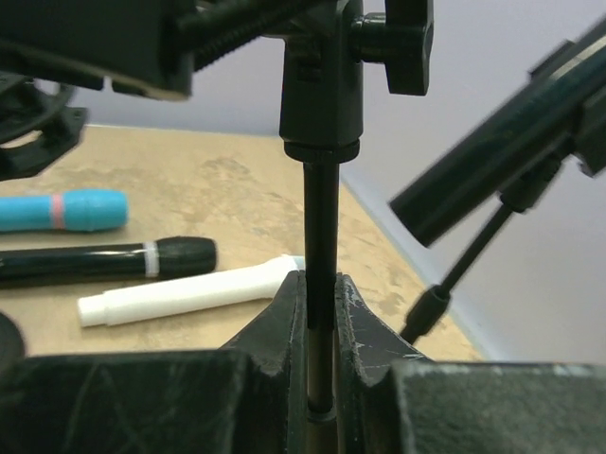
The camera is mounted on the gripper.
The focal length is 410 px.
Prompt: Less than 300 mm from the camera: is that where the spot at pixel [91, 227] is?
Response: no

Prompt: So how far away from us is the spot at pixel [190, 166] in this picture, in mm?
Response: 613

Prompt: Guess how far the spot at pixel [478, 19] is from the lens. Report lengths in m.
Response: 0.511

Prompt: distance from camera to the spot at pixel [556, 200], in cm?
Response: 43.5

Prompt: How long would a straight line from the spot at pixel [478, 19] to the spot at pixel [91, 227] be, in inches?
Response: 20.6

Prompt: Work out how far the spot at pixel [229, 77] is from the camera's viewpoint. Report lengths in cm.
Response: 71.7

